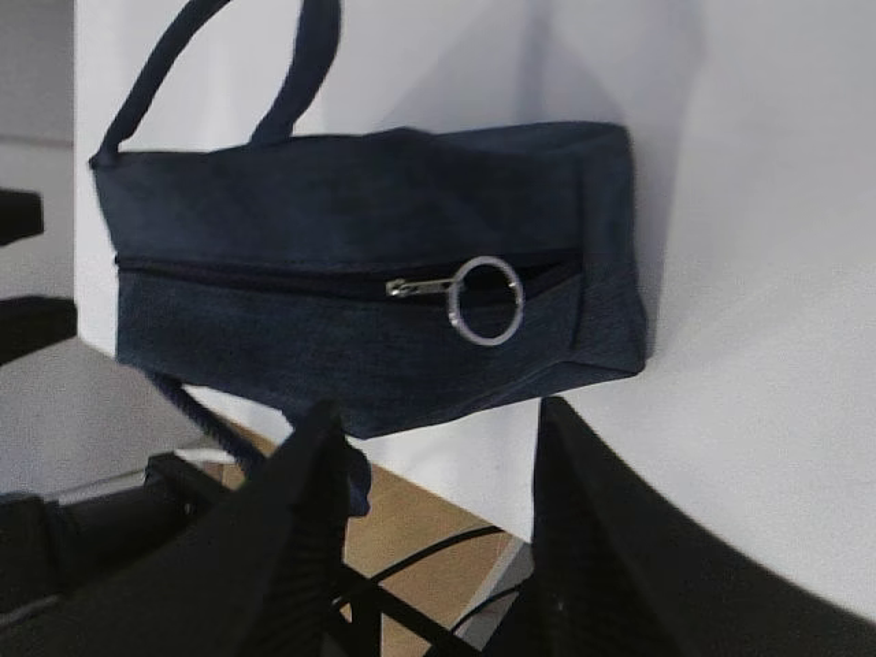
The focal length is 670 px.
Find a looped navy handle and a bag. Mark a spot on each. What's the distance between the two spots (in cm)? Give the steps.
Looped navy handle: at (318, 37), depth ≈ 23.2 cm
Bag: at (415, 277), depth ≈ 23.1 cm
Difference across the image ≈ 8.9 cm
Depth difference = 23.2 − 23.1 = 0.1 cm
Distance = √(difference across the image² + depth difference²) = √(8.9² + 0.1²) = 8.9 cm
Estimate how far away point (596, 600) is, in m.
0.079
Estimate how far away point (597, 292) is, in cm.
30.2
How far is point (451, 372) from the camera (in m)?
0.239
